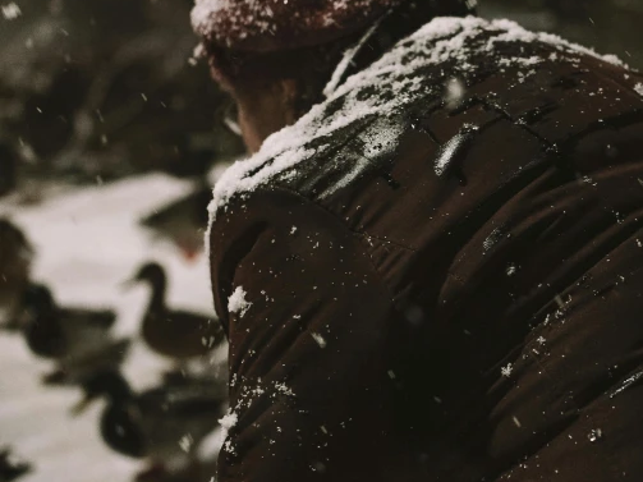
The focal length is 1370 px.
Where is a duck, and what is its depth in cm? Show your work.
Pixel: (156, 417)
Opposite edges: (76, 412), (221, 417)
Apparent size = √((221 − 76)² + (417 − 412)²) = 145 px
Real size ≈ 38.0 cm
Distance from the camera = focal length × real size ÷ apparent size = 1370 × 38.0 ÷ 145 = 359.0 cm
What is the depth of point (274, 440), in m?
1.874
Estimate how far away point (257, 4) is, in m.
2.176
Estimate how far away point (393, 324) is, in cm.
188.0
